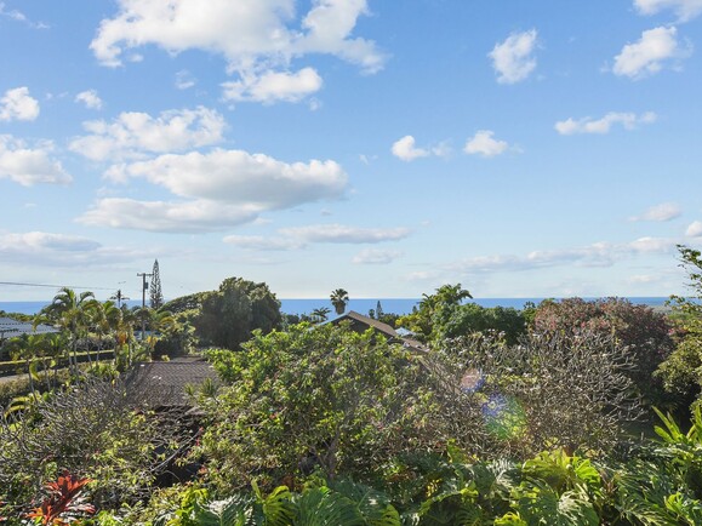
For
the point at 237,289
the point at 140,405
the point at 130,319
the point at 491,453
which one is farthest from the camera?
the point at 237,289

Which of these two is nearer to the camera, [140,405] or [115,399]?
[115,399]

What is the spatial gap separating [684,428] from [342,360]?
51.9 ft

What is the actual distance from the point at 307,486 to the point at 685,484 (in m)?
3.00

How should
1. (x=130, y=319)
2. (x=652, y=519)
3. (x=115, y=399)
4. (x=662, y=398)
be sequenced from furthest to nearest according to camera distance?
(x=130, y=319) → (x=662, y=398) → (x=115, y=399) → (x=652, y=519)

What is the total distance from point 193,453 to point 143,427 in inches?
68.4

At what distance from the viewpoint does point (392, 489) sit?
16.7ft

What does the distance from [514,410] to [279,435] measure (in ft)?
12.3

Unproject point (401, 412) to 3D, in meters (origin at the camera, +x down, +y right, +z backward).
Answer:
(2.26, 0.77, -7.89)

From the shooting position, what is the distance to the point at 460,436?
7915 mm

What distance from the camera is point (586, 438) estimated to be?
307 inches

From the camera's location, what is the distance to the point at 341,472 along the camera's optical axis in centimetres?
769

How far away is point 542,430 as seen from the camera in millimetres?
7971

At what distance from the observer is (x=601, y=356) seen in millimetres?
8637

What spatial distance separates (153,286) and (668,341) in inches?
2825

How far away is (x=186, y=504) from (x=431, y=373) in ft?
16.8

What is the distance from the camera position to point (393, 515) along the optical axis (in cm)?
398

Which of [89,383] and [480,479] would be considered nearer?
[480,479]

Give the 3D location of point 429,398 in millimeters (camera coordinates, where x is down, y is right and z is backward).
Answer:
(2107, 1224, -8145)

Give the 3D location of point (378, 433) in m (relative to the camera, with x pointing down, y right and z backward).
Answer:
(2.48, 0.40, -7.59)

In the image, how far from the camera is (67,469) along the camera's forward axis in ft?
26.3

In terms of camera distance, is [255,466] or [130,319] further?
[130,319]

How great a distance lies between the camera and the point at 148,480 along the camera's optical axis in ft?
28.7
